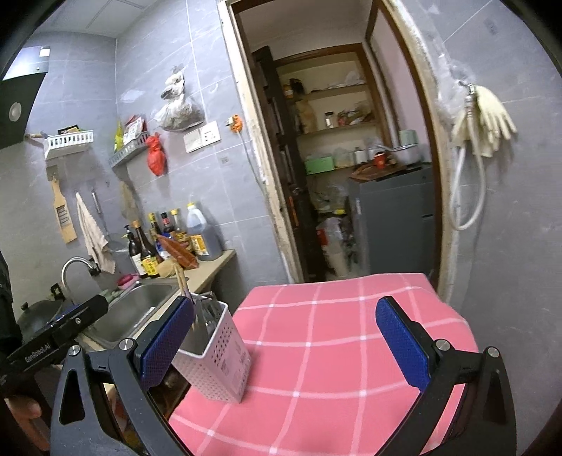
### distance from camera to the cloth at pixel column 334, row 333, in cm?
35.9

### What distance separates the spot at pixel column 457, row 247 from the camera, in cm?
68.3

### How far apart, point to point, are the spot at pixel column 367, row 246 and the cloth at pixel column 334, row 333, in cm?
92.9

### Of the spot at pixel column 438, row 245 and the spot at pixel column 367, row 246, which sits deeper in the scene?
spot at pixel column 367, row 246

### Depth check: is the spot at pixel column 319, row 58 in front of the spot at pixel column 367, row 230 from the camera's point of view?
No

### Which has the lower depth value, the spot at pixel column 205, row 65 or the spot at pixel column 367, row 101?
spot at pixel column 205, row 65

